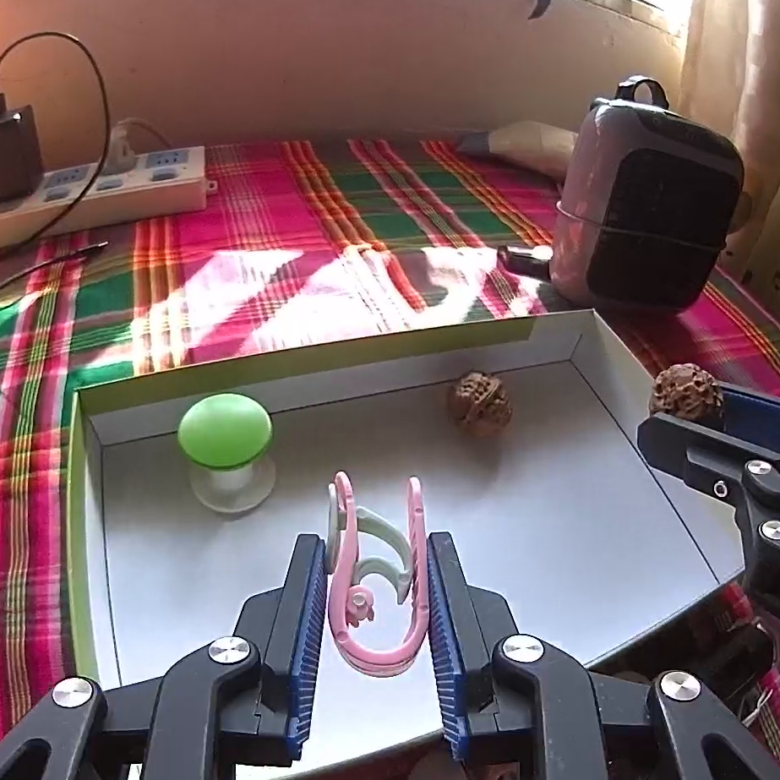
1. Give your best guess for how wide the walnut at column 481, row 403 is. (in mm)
25 millimeters, roughly.
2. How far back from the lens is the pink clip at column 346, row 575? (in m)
0.107 meters from the camera.
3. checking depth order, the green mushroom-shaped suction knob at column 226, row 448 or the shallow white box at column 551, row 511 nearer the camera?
It's the green mushroom-shaped suction knob.
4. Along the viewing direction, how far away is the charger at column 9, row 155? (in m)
Close to 0.271 meters.
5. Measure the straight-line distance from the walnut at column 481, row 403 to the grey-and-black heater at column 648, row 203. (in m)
I'd say 0.161 meters.
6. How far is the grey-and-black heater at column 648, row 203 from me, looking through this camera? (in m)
Maybe 0.242 meters.
